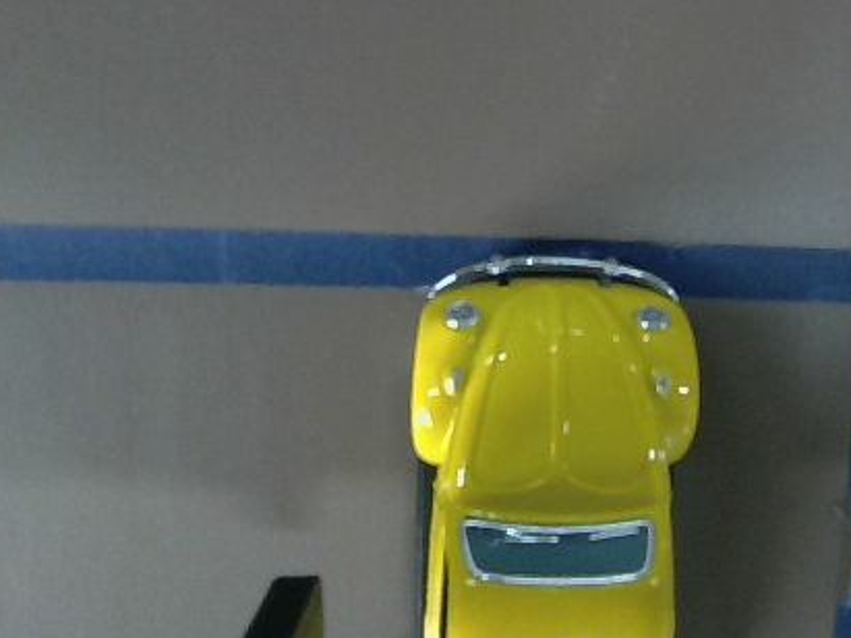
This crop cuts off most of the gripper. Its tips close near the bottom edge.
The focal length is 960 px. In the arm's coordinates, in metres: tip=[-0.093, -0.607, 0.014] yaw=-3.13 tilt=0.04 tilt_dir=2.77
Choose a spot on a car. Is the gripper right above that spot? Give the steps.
Car: pixel (549, 510)
Where the gripper would land: (585, 607)
Gap right in the image ≈ -0.006 m
Gap up in the image ≈ 0.020 m
Image right, in the arm's axes = (cos(yaw), sin(yaw)) = (cos(-3.13), sin(-3.13)) = (-1.000, -0.012)
Image up, in the arm's axes = (-sin(yaw), cos(yaw)) = (0.012, -1.000)
Move = gap right · image right + gap up · image up = -0.006 · (-1.000, -0.012) + 0.020 · (0.012, -1.000) = (0.006, -0.020) m
Goal = tip + move = (-0.093, -0.607) + (0.006, -0.020) = (-0.087, -0.627) m
Length of the move = √(0.006² + (-0.020)²) = 0.021 m
Lined up (within 0.02 m)? 0.021 ≥ 0.02, so no
